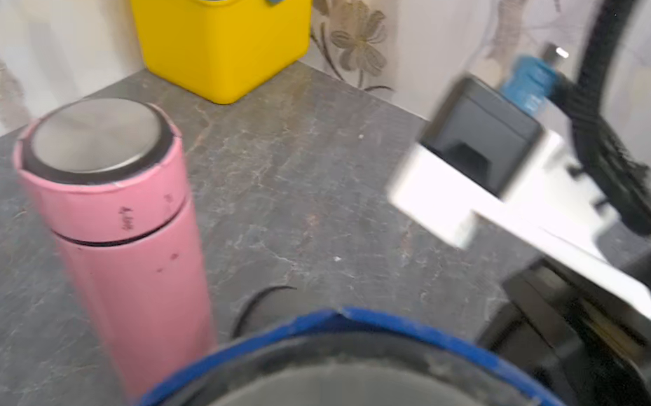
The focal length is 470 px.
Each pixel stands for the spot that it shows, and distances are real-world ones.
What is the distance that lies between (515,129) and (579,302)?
0.203ft

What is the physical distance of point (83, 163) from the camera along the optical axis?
7.63 inches

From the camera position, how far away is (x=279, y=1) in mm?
641

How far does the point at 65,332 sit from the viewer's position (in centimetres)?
38.1

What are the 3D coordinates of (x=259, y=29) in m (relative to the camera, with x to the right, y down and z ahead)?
(-0.081, -0.204, 0.636)

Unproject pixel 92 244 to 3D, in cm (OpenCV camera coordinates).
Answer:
(-9.9, 1.8, 20.6)

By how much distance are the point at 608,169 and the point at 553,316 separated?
1.93 inches

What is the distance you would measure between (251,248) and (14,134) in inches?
12.48

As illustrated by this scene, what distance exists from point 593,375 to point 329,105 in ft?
1.823

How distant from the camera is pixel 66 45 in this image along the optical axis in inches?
24.59

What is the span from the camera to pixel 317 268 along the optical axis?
45.0 cm

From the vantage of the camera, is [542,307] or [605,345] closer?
[605,345]

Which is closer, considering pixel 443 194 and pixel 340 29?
pixel 443 194

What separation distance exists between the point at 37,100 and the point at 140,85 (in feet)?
0.392

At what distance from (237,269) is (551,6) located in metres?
0.469

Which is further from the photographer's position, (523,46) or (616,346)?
(523,46)

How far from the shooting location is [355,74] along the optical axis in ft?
2.582

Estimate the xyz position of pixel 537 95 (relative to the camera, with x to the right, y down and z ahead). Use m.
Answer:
(0.065, -0.030, 0.144)

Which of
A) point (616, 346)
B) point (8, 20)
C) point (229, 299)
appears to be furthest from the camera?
point (8, 20)

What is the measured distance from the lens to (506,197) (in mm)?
143

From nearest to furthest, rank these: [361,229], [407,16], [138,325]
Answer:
1. [138,325]
2. [361,229]
3. [407,16]

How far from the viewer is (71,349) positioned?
1.213 ft

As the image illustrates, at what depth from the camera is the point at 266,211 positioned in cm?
50.2
